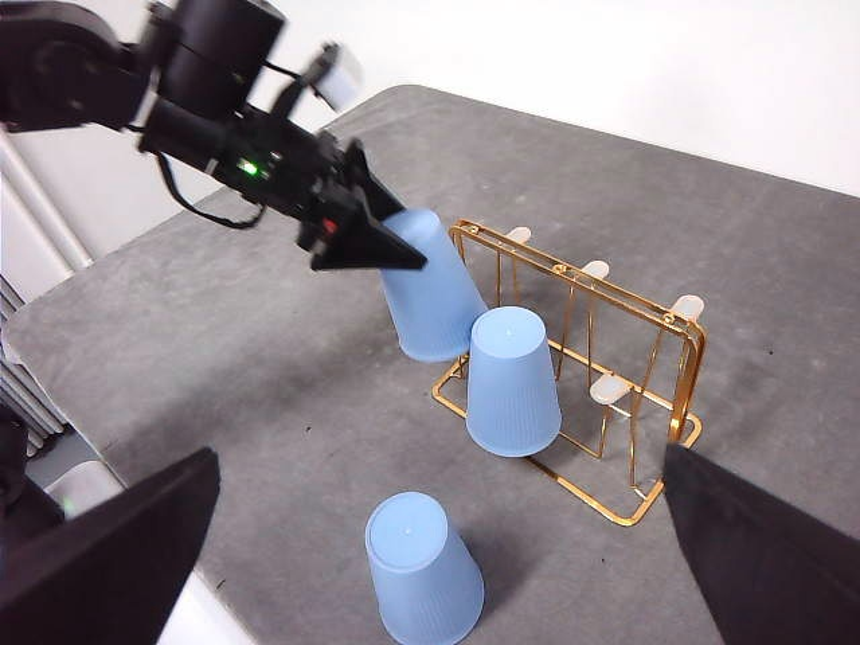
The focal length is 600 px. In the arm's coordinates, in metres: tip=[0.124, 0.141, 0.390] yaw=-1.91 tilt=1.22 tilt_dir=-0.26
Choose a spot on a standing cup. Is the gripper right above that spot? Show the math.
Standing cup: at (422, 570)
Spot straight below the gripper: below the image
Offset right in the image ≈ -0.055 m
Offset up in the image ≈ 0.091 m
Image right, in the arm's axes = (cos(yaw), sin(yaw)) = (cos(-1.91), sin(-1.91)) = (-0.333, -0.943)
Image up, in the arm's axes = (-sin(yaw), cos(yaw)) = (0.943, -0.333)
Move = offset right * image right + offset up * image up = -0.055 * (-0.333, -0.943) + 0.091 * (0.943, -0.333) = (0.104, 0.022) m
Target = tip + move = (0.124, 0.141) + (0.104, 0.022) = (0.228, 0.163) m
Distance to move = sqrt(0.104^2 + 0.022^2) = 0.106 m
Lined up (within 0.02 m)? 0.106 >= 0.02, so no
